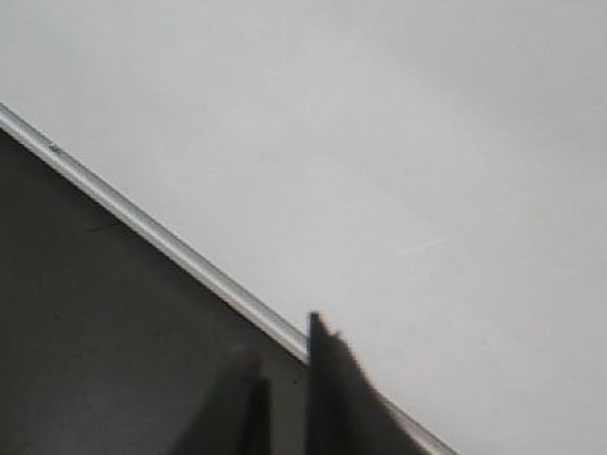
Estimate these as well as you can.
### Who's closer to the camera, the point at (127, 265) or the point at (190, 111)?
the point at (190, 111)

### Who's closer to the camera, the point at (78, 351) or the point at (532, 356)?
the point at (532, 356)

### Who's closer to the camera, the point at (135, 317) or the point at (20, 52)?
the point at (20, 52)

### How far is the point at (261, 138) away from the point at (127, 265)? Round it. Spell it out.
seventy-three centimetres

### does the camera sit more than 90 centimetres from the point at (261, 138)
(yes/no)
no

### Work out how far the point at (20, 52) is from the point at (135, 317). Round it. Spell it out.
sixty-four centimetres

